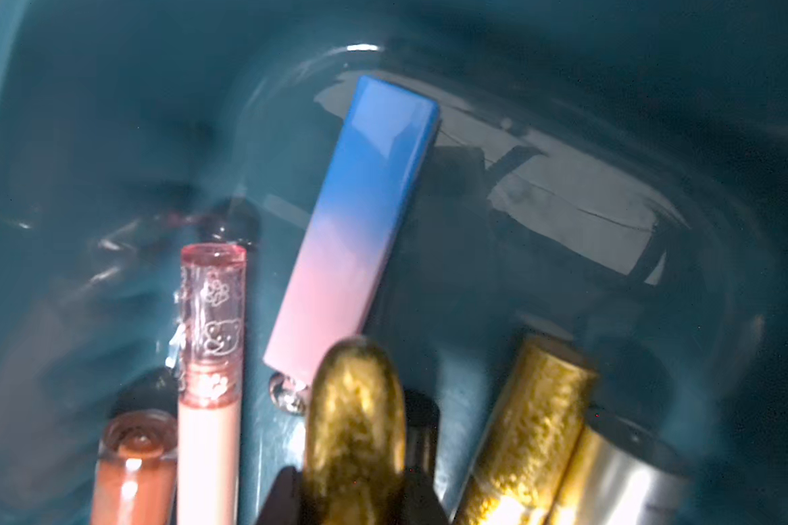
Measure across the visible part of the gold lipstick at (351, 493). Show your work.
Real size ≈ 1.7 cm
Edge pixels: (303, 492), (401, 495)
Size in the image = √((401 - 303)² + (495 - 492)²) = 98 px
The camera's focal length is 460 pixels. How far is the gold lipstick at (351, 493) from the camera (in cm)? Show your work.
Depth = focal length × real size / size in the image = 460 × 1.7 / 98 = 8.0 cm
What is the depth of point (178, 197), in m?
0.116
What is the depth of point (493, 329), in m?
0.118
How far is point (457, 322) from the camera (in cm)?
12.0
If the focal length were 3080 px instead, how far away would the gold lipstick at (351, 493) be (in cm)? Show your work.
Depth = focal length × real size / size in the image = 3080 × 1.7 / 98 = 53.4 cm
